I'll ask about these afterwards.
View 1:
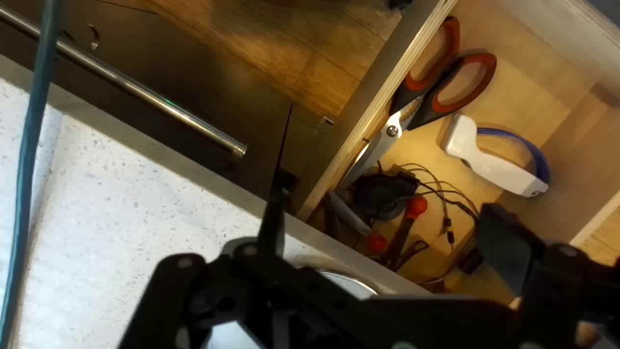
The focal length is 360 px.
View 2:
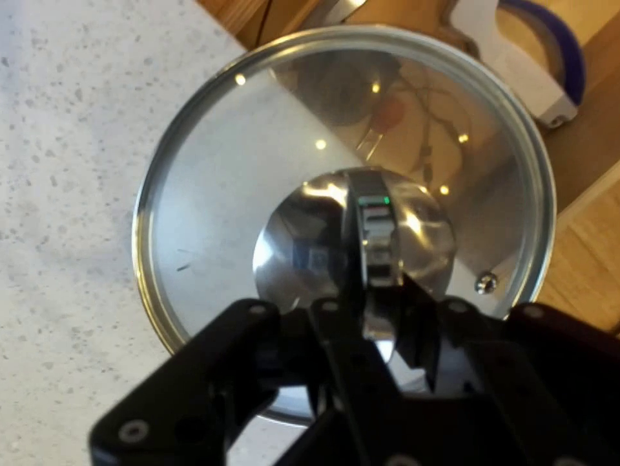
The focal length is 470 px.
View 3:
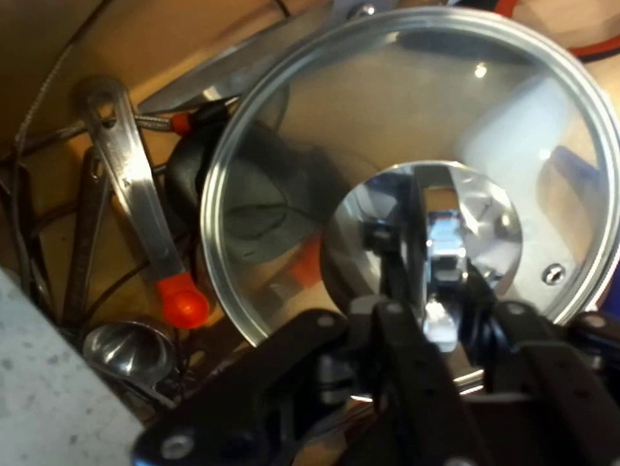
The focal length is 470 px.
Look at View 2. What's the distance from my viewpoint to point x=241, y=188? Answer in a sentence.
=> Its depth is about 7.6 in.
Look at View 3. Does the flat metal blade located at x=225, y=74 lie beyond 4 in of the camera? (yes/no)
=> Yes.
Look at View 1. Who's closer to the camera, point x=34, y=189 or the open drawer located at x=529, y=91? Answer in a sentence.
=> Point x=34, y=189 is closer.
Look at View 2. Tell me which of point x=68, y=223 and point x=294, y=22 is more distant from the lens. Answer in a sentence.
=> The more distant is point x=294, y=22.
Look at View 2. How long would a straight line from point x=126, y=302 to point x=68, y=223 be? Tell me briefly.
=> Straight line: 2.0 in.
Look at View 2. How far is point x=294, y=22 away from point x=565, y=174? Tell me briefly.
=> roughly 9.1 in
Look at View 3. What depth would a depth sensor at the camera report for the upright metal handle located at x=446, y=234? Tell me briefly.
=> Maybe 5.4 in.
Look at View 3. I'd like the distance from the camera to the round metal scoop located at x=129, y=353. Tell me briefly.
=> Maybe 9.2 in.
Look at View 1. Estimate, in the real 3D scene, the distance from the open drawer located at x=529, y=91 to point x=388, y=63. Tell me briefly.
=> Looks like 7.4 in.
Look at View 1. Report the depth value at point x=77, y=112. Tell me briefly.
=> Roughly 9.8 in.
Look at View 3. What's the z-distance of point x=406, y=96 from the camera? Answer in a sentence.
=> Its depth is about 6.5 in.
